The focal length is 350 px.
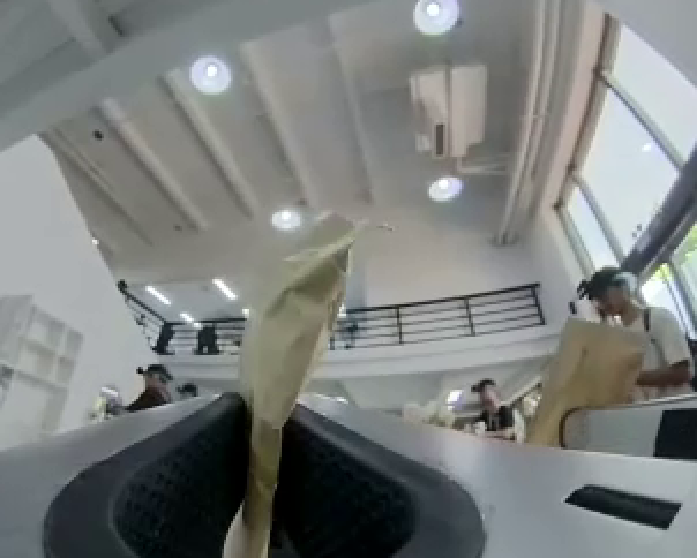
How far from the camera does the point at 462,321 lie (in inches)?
265.89

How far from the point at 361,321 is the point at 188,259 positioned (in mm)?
4252

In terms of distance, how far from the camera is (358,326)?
276.19 inches

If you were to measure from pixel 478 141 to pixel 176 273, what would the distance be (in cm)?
680.5

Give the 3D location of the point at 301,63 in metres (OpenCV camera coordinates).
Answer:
(-0.594, -3.370, 4.839)

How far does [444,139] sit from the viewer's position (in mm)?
4869

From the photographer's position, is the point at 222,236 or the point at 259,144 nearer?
the point at 259,144

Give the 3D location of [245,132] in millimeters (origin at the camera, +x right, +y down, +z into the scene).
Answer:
(-1826, -2737, 5932)

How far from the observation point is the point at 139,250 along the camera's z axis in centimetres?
778.7

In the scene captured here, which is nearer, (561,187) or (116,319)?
(116,319)

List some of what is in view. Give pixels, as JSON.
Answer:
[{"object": "tan strip", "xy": [291, 326]}]

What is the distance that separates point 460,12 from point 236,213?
19.913 feet

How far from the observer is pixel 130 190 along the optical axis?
21.151ft

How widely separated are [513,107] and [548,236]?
224.4 cm

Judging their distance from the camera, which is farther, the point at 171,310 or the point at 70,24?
the point at 171,310

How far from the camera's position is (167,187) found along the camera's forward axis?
650.8 cm

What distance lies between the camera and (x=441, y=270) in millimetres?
7215

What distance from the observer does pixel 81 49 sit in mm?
1213
